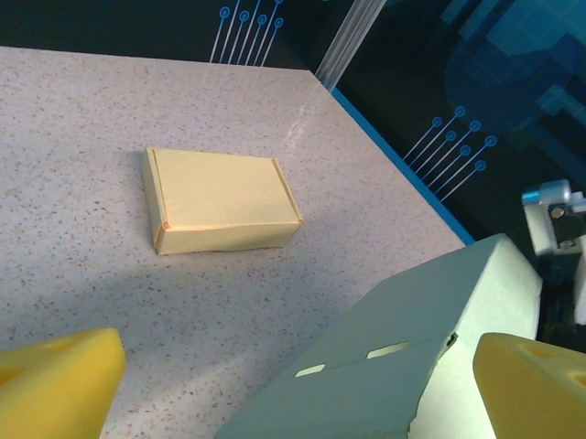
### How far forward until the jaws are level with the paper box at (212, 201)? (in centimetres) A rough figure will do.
26

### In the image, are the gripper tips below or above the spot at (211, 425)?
above

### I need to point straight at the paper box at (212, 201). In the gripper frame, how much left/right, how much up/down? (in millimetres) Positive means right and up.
-86, -74

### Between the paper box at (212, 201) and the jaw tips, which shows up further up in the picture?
the paper box at (212, 201)

